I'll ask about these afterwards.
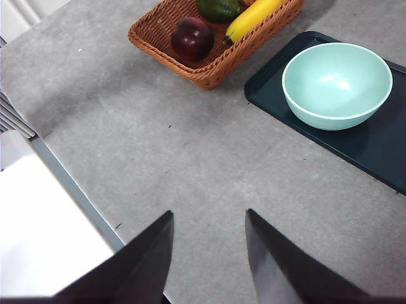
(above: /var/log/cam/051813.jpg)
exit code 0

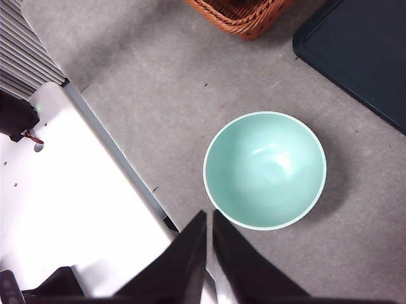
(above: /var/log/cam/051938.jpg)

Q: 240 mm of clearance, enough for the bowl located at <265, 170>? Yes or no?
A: yes
